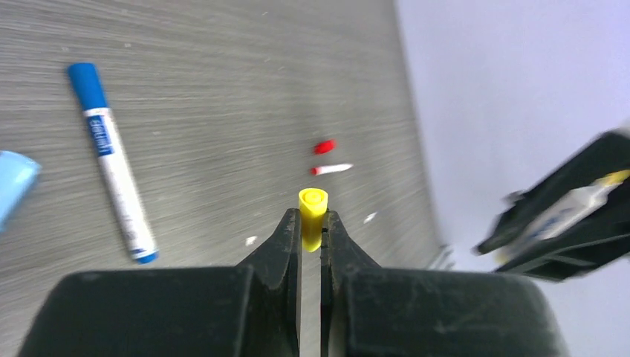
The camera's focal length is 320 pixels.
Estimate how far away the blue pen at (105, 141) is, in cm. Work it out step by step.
Physical size: about 14.2 cm
Edges: (79, 63), (147, 262)
Size in pixels = sqrt((147 - 79)^2 + (262 - 63)^2) = 210 px
Distance = focal length * physical size / size in pixels = 320 * 14.2 / 210 = 21.6 cm
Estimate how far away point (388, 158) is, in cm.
57.3
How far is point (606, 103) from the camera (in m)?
0.544
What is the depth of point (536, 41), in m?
0.584
